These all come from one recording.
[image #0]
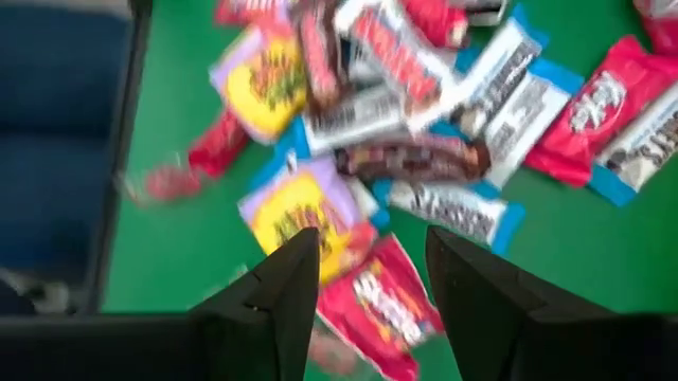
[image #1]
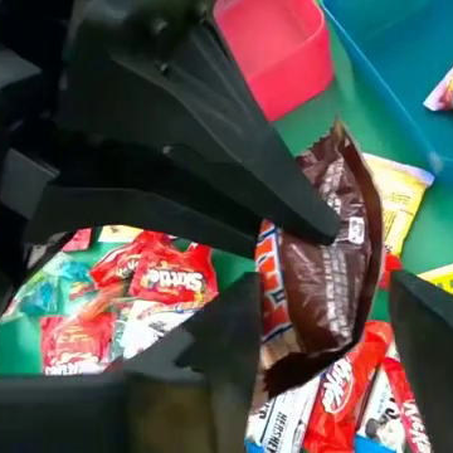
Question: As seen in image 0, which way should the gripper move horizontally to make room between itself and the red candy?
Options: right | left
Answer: left

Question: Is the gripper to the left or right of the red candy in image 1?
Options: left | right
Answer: left

